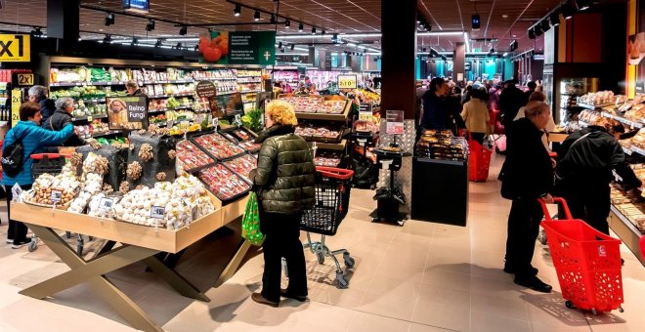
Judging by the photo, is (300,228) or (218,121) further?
(218,121)

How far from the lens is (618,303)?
140 inches

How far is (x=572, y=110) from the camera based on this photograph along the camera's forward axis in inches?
388

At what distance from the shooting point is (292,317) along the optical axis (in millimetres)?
3670

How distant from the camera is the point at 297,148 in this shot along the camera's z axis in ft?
11.8

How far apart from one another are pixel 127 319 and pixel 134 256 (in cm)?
49

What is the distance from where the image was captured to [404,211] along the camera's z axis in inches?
252

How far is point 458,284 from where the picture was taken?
4.30 metres

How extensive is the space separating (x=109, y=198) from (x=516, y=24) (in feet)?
48.1

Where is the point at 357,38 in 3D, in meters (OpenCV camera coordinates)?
(1.53, -5.62, 21.89)

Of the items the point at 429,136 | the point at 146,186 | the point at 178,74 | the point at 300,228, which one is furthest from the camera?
the point at 178,74

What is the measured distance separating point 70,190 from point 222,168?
1.18 metres

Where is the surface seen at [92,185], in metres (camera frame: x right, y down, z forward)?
(-1.68, 0.14, 3.62)

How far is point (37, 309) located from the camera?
149 inches

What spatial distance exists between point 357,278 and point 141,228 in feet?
6.47

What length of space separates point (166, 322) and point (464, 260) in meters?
2.86

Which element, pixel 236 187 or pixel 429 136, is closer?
pixel 236 187

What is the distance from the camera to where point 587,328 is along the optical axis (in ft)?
11.6

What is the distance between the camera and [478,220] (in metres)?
6.35

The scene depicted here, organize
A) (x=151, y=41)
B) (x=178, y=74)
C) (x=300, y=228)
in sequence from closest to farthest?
(x=300, y=228) < (x=178, y=74) < (x=151, y=41)

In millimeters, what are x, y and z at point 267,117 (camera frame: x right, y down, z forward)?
(-416, -364, 3740)

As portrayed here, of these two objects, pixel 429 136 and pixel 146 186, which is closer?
pixel 146 186

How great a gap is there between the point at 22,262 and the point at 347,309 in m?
3.19
